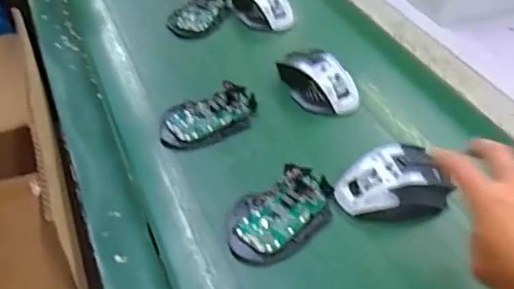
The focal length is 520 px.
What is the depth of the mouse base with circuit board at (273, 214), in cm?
48.0
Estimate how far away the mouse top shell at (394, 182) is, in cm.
49.5
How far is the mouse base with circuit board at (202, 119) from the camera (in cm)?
58.3
